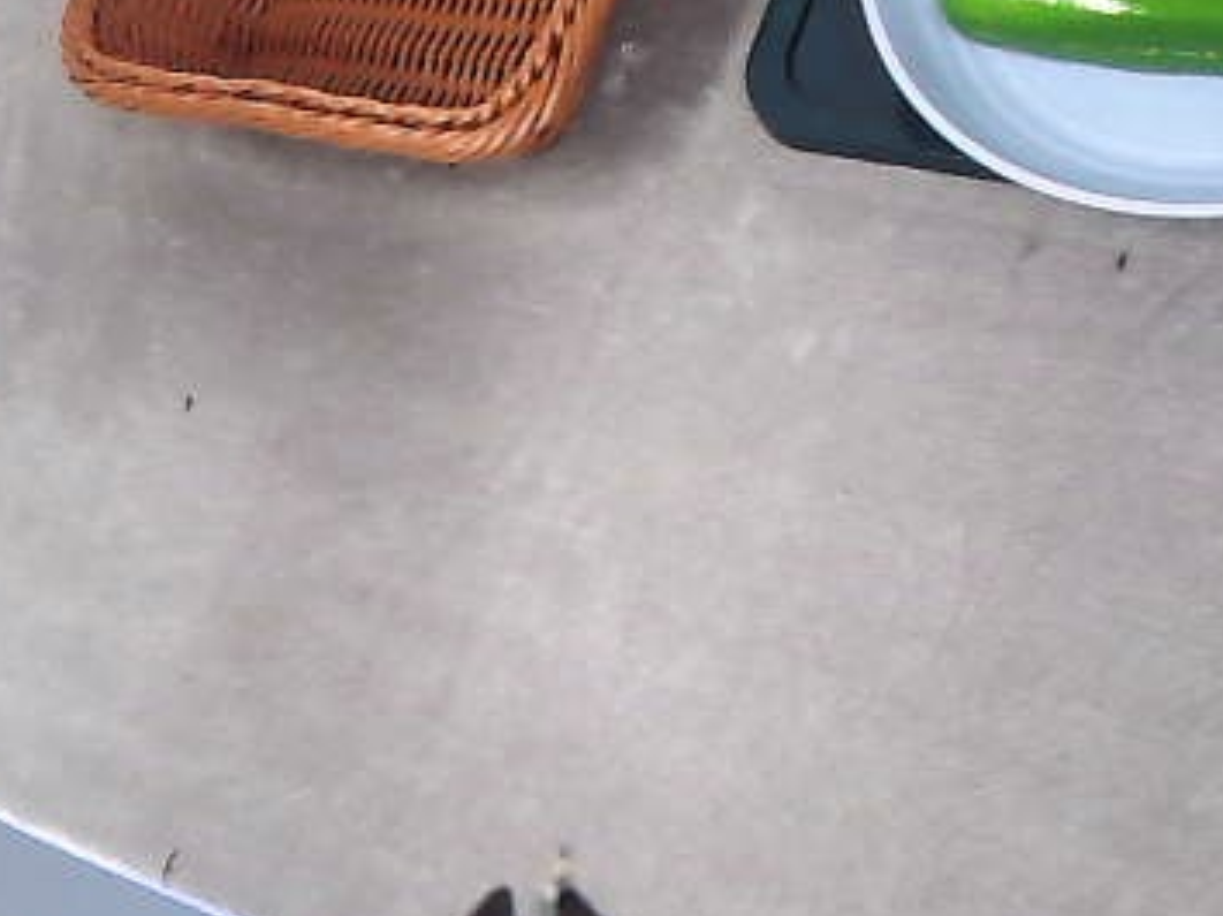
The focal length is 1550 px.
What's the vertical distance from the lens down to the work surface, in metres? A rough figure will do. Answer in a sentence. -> It's 0.41 m up.
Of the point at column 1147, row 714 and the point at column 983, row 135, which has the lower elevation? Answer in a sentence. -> The point at column 1147, row 714 is lower.
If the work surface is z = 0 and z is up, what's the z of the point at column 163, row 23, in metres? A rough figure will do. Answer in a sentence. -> Its height is 0.04 m.
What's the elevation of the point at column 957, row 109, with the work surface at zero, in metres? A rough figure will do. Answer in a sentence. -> Its height is 0.02 m.
